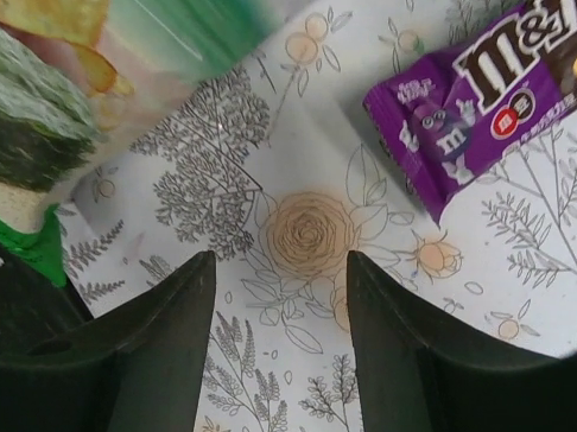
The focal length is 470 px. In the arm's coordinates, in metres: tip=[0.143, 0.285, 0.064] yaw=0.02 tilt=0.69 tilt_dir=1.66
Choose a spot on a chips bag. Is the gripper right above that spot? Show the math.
Chips bag: pixel (61, 30)
Going straight down, the gripper lands at: (288, 224)
Offset right in the image: about -0.053 m
Offset up in the image: about 0.067 m
Image right, in the arm's axes = (cos(yaw), sin(yaw)) = (cos(0.02), sin(0.02)) = (1.000, 0.020)
Image up, in the arm's axes = (-sin(yaw), cos(yaw)) = (-0.020, 1.000)
Move = offset right * image right + offset up * image up = -0.053 * (1.000, 0.020) + 0.067 * (-0.020, 1.000) = (-0.054, 0.066) m
New position = tip + move = (0.143, 0.285) + (-0.054, 0.066) = (0.089, 0.351) m
Distance to move = sqrt((-0.054)^2 + 0.066^2) = 0.085 m
Lined up (within 0.02 m)? 0.085 >= 0.02, so no
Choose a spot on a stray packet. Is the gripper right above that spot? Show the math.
Stray packet: pixel (477, 99)
Going straight down, the gripper lands at: (288, 224)
Offset right in the image: about 0.067 m
Offset up in the image: about 0.053 m
Image right, in the arm's axes = (cos(yaw), sin(yaw)) = (cos(0.02), sin(0.02)) = (1.000, 0.020)
Image up, in the arm's axes = (-sin(yaw), cos(yaw)) = (-0.020, 1.000)
Move = offset right * image right + offset up * image up = 0.067 * (1.000, 0.020) + 0.053 * (-0.020, 1.000) = (0.066, 0.054) m
New position = tip + move = (0.143, 0.285) + (0.066, 0.054) = (0.209, 0.339) m
Distance to move = sqrt(0.066^2 + 0.054^2) = 0.085 m
Lined up (within 0.02 m)? 0.085 >= 0.02, so no
